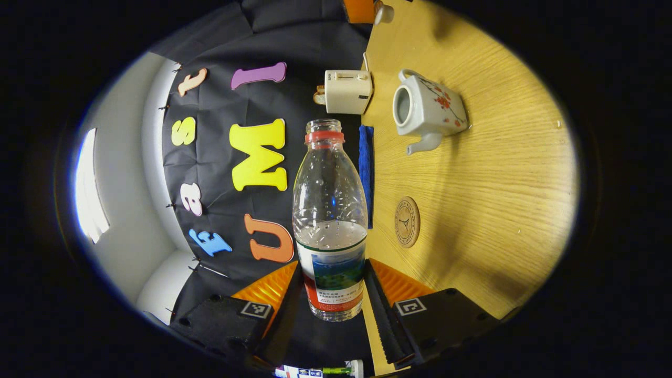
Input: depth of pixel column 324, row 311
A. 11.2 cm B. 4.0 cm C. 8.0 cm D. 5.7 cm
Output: A
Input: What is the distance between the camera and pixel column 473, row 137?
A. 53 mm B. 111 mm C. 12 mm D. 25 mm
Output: B
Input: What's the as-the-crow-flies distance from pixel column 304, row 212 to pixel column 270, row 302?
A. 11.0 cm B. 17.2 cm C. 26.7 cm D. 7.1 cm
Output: D
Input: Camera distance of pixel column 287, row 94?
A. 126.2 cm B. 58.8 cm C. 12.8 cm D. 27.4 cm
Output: B
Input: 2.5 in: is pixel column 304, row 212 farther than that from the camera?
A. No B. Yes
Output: B
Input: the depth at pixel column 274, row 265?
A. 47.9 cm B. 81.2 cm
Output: B
